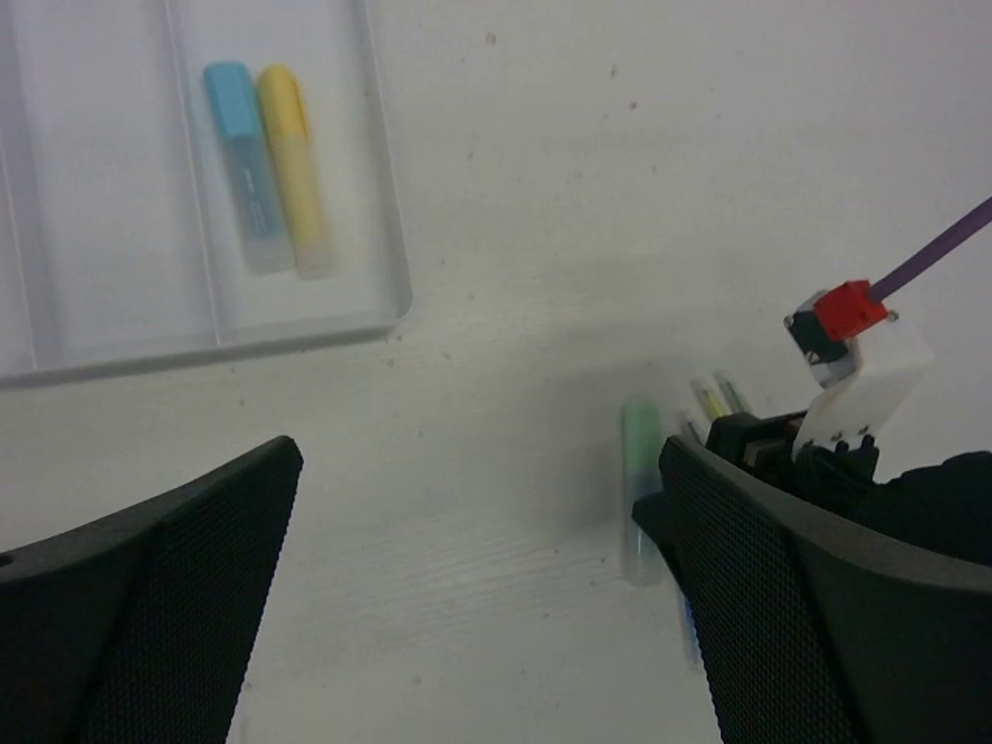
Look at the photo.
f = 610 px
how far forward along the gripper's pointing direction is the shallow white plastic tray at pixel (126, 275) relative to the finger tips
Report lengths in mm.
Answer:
173 millimetres
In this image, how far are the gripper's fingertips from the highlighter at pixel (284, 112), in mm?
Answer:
279 millimetres
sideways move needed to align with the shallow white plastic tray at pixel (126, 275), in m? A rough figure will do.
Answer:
0.19 metres left
